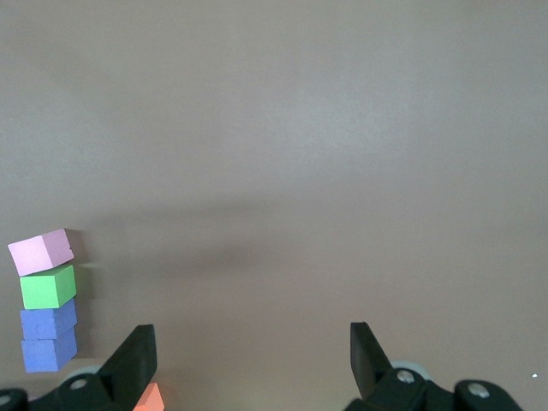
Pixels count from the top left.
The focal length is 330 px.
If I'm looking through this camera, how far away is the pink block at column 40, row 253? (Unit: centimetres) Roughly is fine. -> Roughly 56 centimetres from the viewpoint.
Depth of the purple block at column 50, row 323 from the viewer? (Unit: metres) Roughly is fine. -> 0.58 metres from the camera.
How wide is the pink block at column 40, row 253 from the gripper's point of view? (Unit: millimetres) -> I'd say 57 millimetres.
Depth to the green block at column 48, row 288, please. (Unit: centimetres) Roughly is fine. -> The green block at column 48, row 288 sits about 57 centimetres away.
